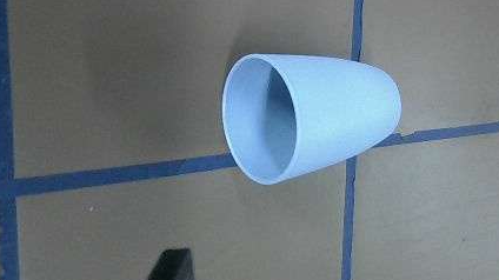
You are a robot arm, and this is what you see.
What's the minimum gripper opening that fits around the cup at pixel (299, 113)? In reality, the cup at pixel (299, 113) is 6.3 cm wide.
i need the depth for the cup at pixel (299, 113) The camera is separated from the cup at pixel (299, 113) by 27.0 cm.
